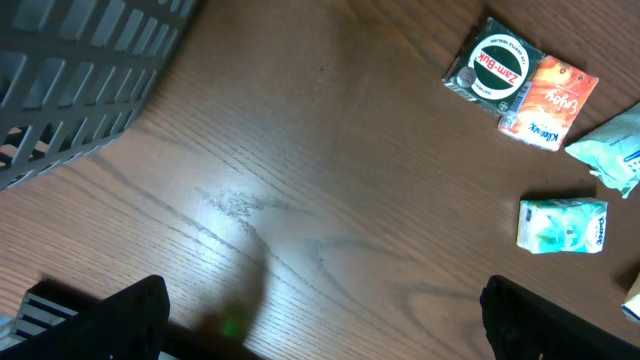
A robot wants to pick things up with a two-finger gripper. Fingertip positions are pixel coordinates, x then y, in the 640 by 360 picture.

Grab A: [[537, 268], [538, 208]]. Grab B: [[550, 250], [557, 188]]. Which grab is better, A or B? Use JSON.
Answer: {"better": "B", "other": "finger_hits_object"}

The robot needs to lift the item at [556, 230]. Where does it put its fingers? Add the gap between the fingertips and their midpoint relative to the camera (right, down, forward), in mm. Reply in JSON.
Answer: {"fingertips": [[552, 253], [554, 187]], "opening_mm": 74, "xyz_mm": [244, 43, 340]}

